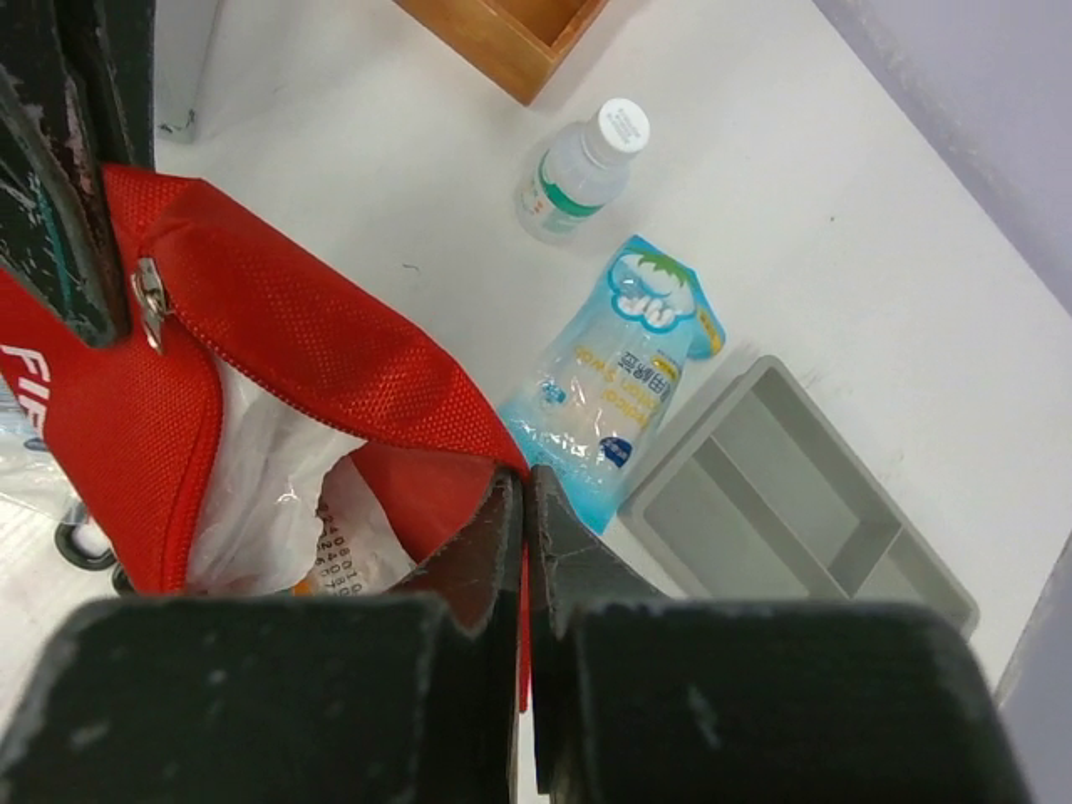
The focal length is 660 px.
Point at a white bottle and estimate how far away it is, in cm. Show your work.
Position in the image: (582, 171)
Endpoints: (555, 140), (613, 198)
Size in the image = sqrt((613 - 555)**2 + (198 - 140)**2) = 82 px
True size ~ 4.3 cm
Distance = focal length * true size / size in the image = 660 * 4.3 / 82 = 34.6 cm
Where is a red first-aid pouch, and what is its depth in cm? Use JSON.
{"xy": [128, 414], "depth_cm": 14.7}
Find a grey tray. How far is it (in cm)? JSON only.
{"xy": [761, 510], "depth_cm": 40.2}
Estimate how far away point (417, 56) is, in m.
0.391
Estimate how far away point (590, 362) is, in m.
0.390
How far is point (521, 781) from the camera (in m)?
0.084
